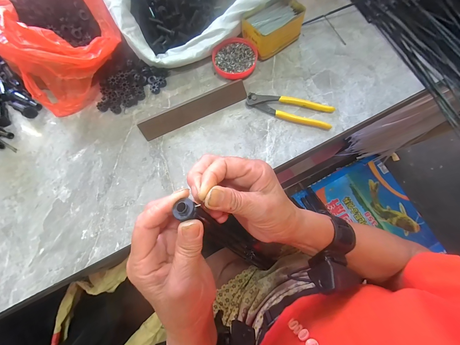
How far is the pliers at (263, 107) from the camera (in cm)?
39.4
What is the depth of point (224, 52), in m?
0.418
